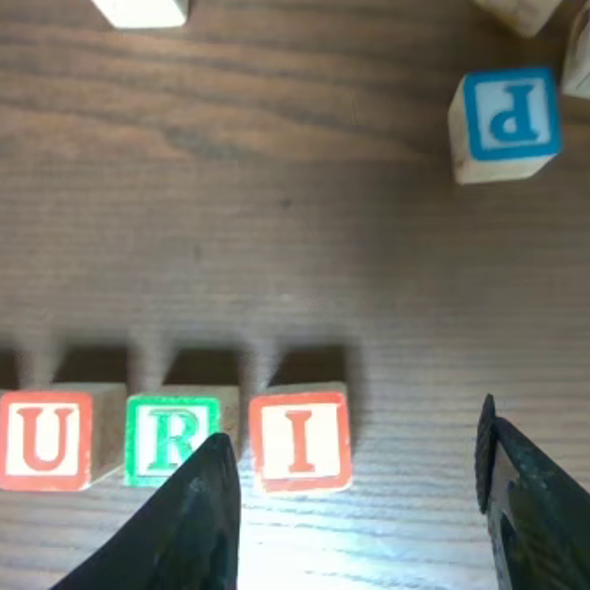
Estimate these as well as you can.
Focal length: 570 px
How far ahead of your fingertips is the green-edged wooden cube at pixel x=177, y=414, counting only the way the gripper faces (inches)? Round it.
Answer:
3
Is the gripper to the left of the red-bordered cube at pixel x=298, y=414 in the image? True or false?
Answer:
False
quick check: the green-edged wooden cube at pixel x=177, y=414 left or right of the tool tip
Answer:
left
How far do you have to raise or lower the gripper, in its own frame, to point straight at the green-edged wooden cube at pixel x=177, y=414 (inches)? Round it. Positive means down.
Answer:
2
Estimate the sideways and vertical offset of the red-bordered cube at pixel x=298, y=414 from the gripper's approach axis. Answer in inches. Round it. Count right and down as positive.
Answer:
(-1, 2)
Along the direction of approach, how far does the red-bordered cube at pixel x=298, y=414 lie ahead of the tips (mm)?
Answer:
72
